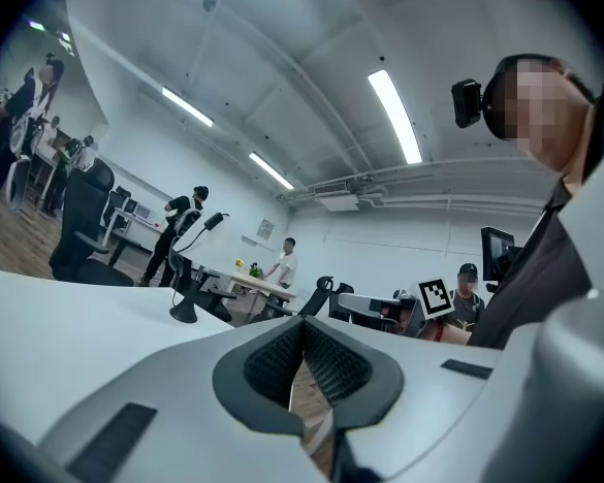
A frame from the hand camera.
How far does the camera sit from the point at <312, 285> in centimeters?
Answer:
355 centimeters.
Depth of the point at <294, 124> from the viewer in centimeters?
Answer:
256 centimeters.
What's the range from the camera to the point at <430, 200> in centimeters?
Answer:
210 centimeters.
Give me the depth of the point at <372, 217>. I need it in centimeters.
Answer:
325 centimeters.
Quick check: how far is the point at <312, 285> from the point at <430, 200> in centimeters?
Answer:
290 centimeters.
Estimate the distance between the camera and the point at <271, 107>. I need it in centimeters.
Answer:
233 centimeters.
